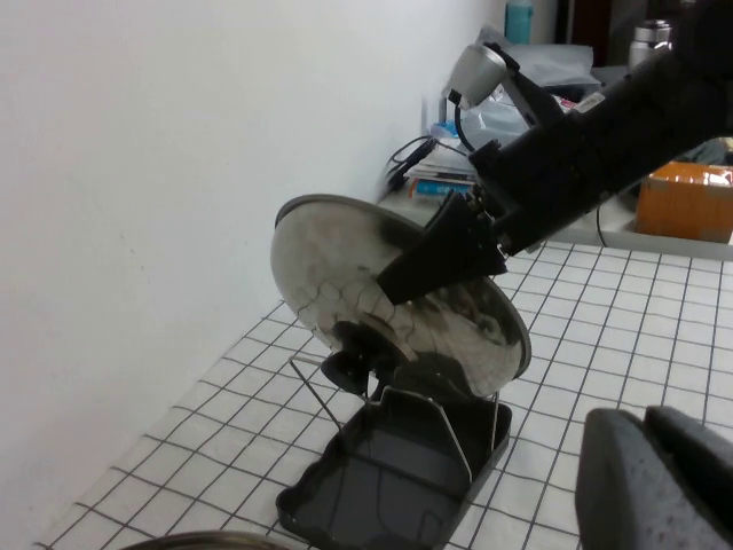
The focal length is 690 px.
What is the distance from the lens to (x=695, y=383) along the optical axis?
0.74 metres

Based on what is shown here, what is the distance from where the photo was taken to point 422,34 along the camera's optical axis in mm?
1279

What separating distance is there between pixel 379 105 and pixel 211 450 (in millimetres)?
672

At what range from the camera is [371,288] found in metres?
0.47

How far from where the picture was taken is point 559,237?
106.8 cm

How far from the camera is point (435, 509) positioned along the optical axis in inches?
24.33

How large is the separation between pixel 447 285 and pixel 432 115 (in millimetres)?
1059

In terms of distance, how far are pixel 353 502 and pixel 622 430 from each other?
0.56m

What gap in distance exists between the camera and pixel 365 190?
115.9cm

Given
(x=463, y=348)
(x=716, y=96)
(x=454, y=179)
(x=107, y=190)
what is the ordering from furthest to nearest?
(x=454, y=179)
(x=107, y=190)
(x=463, y=348)
(x=716, y=96)

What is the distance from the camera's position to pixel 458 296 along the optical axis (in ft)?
1.49

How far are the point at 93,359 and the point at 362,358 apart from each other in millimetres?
268

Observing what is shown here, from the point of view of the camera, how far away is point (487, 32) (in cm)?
167.2

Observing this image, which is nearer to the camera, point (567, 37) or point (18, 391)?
point (18, 391)

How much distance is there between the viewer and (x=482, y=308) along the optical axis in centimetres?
45.5

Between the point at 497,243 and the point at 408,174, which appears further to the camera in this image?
the point at 408,174

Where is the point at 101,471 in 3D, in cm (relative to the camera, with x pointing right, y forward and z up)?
(-25.4, 67.9, -18.2)

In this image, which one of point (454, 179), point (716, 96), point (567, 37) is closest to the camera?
point (716, 96)

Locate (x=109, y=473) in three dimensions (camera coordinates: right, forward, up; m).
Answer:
(-0.250, 0.688, -0.187)

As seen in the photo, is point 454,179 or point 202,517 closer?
point 202,517

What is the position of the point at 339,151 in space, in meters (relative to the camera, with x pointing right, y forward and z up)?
(-0.034, 1.043, 0.200)

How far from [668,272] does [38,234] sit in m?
0.79

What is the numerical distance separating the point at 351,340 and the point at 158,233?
0.27 metres
